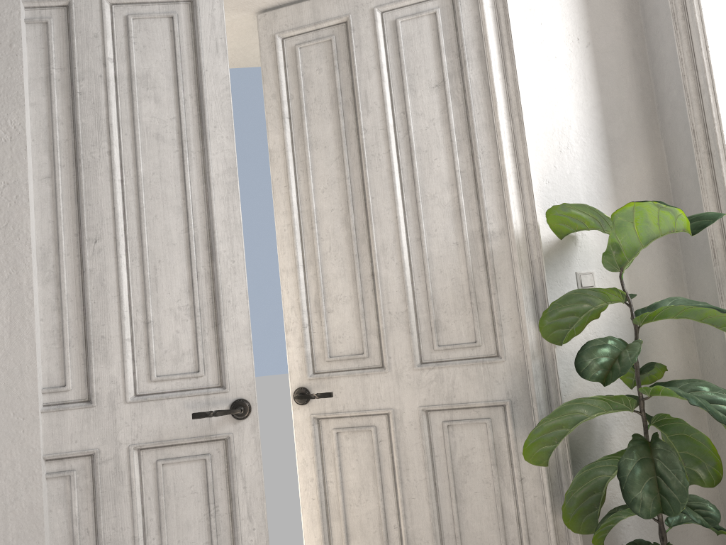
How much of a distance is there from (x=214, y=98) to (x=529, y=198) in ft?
4.39

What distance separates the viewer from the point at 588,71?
2.69 metres

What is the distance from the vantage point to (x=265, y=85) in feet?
9.74

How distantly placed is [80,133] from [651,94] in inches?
93.2

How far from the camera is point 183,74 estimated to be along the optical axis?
2556 millimetres

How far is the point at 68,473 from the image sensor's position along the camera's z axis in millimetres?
2318

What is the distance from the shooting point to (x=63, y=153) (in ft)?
8.10

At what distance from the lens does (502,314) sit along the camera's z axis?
2561 mm

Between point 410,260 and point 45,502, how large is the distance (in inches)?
66.2

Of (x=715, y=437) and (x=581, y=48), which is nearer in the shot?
(x=715, y=437)

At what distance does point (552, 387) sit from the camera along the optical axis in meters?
2.48

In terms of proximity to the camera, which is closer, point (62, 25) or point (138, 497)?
point (138, 497)

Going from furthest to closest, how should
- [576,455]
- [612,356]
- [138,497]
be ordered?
1. [576,455]
2. [138,497]
3. [612,356]

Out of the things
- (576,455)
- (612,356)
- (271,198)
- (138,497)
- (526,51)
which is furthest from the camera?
(271,198)

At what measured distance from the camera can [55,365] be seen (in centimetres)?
237

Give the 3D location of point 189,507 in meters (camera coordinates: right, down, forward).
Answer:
(-0.65, 0.86, 2.36)

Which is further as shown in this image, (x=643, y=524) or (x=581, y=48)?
(x=581, y=48)

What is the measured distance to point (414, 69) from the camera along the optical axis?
2.78 m

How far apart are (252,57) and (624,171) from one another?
2058 millimetres

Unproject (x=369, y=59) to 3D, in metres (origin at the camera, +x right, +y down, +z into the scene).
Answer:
(0.03, -0.98, 2.82)

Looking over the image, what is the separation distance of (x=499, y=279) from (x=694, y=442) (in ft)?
2.98

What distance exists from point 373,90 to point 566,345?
54.3 inches

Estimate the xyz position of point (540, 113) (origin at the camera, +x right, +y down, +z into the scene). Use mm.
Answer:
(747, -692, 2643)
